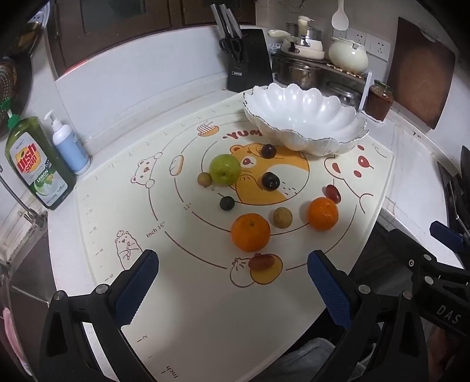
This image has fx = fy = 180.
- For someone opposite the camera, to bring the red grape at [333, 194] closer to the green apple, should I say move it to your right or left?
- Right.
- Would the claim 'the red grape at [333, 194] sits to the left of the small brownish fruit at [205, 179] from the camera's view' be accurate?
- No.
